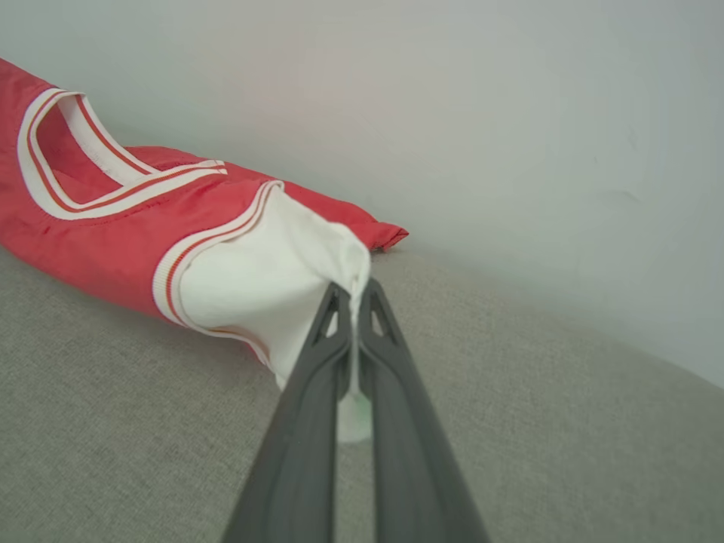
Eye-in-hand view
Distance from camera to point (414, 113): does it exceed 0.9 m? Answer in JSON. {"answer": false}
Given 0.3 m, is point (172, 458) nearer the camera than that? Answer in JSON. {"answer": true}
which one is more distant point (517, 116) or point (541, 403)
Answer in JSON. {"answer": "point (517, 116)"}
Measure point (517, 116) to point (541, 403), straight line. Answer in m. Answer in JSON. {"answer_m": 0.276}
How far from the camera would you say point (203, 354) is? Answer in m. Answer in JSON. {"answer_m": 0.242}
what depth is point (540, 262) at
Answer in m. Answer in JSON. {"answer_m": 0.459}
